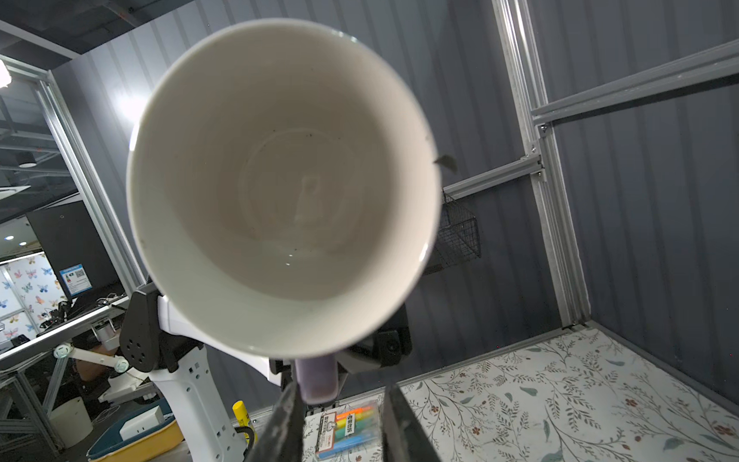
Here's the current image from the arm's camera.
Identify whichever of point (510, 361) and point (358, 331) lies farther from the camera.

point (510, 361)

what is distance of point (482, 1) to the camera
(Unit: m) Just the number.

0.643

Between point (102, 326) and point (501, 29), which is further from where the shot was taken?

point (102, 326)

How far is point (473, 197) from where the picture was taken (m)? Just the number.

0.715

